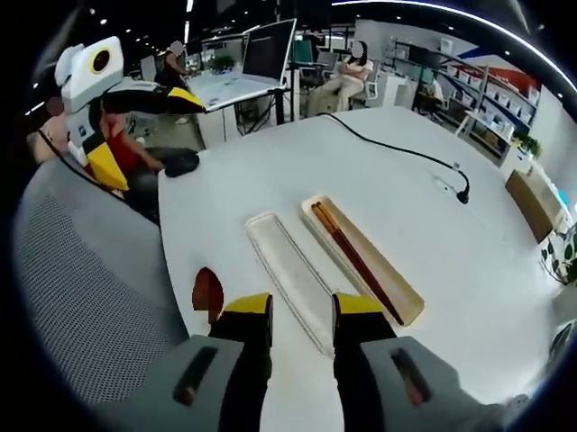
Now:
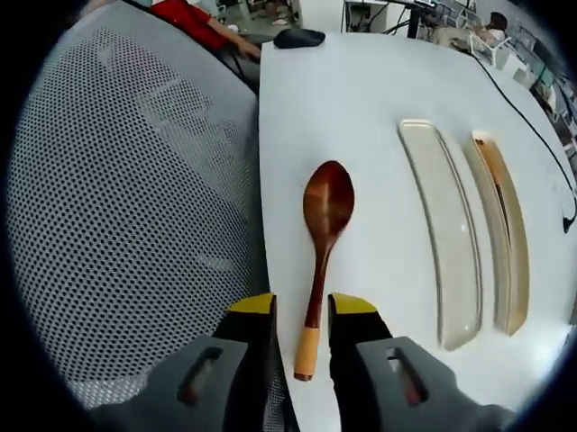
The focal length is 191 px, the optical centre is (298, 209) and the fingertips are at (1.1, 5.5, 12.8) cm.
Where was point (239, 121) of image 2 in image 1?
[149, 253]
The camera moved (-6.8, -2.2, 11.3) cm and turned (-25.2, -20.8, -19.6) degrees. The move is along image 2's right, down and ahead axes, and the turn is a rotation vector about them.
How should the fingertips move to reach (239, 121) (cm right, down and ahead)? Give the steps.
Match in image 1: (149, 253)
Lens distortion: too large to triangulate
Depth by eye ≈ 18.9 cm
Right of the camera ≈ -6.6 cm
Down from the camera ≈ -9.8 cm
From the fingertips = (right, down, depth) - fingertips = (-6.6, -9.8, 18.9) - (1.1, 5.5, 12.8) = (-7.7, -15.3, 6.1) cm
Between the fingers? no
